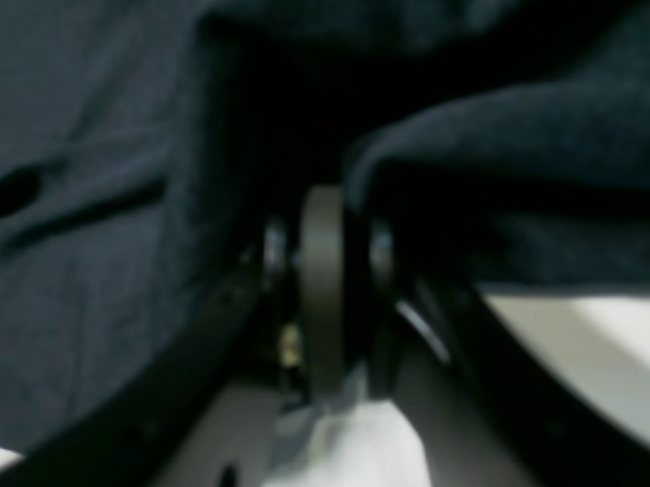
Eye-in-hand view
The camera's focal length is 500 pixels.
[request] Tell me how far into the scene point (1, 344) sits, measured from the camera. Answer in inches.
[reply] 8.0
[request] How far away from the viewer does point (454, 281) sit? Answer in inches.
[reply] 3.3
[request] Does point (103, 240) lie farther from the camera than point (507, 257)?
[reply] yep
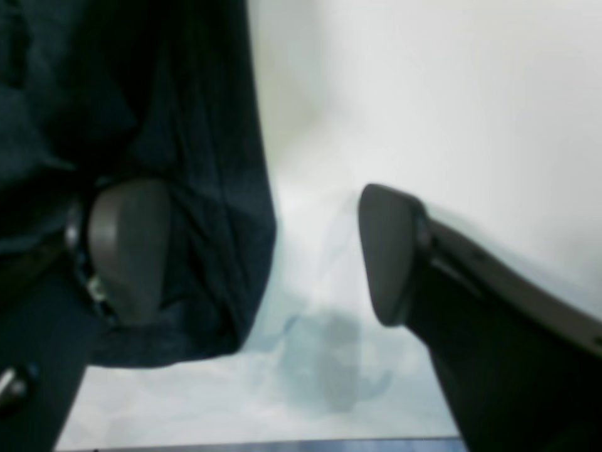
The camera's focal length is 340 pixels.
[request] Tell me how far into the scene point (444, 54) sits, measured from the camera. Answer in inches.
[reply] 3.9
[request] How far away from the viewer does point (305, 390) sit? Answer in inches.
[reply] 6.2
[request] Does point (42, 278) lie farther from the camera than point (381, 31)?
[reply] nope
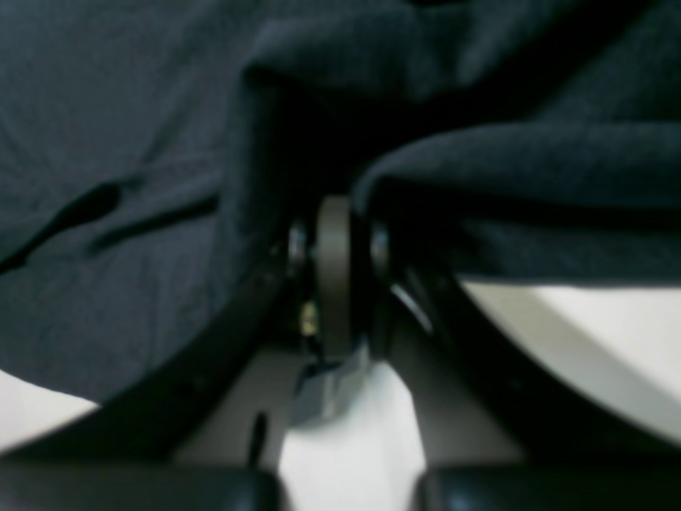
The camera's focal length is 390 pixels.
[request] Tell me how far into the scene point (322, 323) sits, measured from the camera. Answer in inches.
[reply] 3.9
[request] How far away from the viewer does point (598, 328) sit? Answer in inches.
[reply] 3.7
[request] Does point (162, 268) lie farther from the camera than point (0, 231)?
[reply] nope
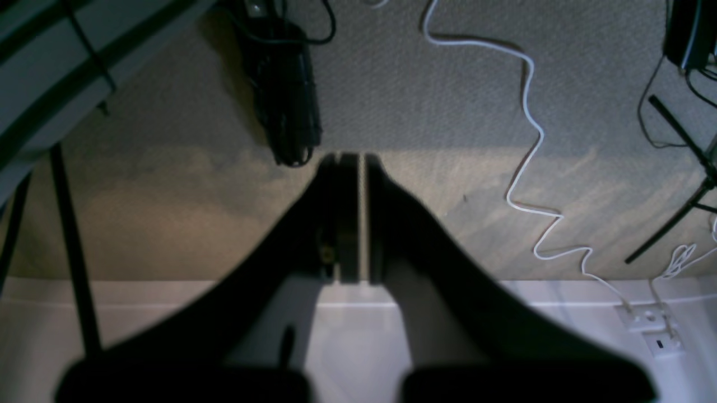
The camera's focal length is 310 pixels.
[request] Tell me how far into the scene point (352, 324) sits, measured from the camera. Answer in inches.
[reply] 41.5
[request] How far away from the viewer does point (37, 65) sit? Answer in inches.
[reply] 5.0
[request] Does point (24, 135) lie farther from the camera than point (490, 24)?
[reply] nope
